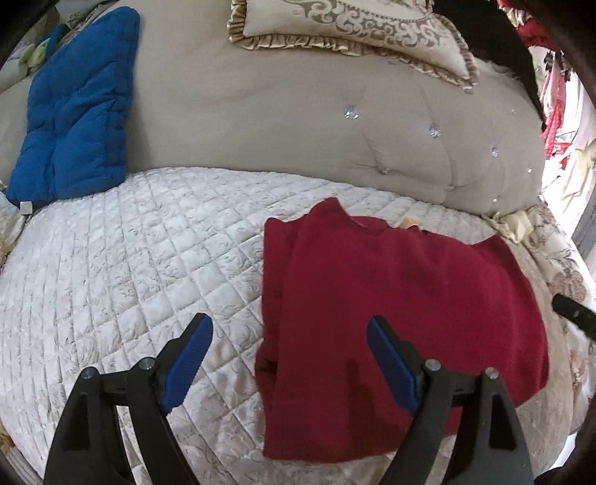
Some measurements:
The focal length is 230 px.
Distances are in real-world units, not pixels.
Find the distance between point (351,303) and point (285,140).
12.3 inches.

Let me know the depth of point (303,105).
12.8 inches.

Depth reading at point (329,157)?
14.6 inches.

need distance point (303,105) to point (187,269)
12.4 inches.

How much distance separates the camera from point (187,269)?
9.1 inches.

